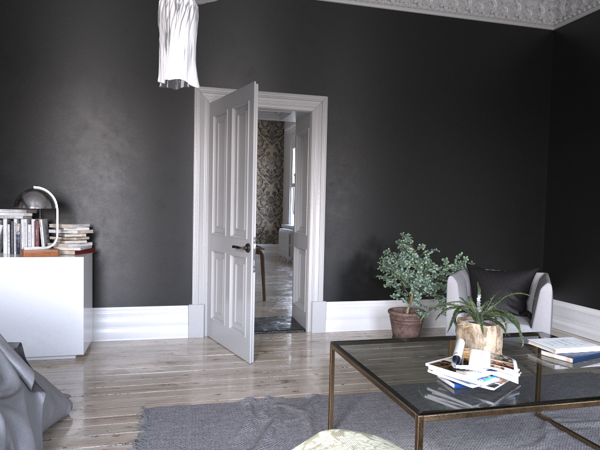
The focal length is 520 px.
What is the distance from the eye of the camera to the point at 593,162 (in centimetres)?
560

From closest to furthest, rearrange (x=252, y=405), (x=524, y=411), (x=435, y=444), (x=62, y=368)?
(x=524, y=411), (x=435, y=444), (x=252, y=405), (x=62, y=368)

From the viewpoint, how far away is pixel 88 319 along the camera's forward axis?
15.4 ft

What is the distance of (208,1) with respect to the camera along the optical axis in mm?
2386

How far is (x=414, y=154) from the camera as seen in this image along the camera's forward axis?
583cm

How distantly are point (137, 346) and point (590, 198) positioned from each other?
16.3 feet

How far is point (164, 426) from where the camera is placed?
3.12m

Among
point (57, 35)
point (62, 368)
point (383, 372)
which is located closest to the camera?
point (383, 372)

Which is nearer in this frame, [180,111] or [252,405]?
[252,405]

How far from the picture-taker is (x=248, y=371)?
4.23 metres

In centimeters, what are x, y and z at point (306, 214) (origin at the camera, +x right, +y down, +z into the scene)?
(7, -23, 586)

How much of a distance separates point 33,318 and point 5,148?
164cm

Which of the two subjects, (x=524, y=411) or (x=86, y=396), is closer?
(x=524, y=411)

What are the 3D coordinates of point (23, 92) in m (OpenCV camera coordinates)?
(-2.56, -1.32, 4.81)

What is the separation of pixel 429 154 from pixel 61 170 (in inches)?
152

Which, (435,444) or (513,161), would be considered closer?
(435,444)

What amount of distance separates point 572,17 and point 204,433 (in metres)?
5.88

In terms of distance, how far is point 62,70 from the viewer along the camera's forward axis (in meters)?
4.88

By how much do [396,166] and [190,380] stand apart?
3229 millimetres

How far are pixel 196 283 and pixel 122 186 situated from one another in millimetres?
1201

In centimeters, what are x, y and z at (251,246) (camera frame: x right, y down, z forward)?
(-41, 10, 437)

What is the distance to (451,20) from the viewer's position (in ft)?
19.2

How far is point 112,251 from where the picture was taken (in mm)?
5080
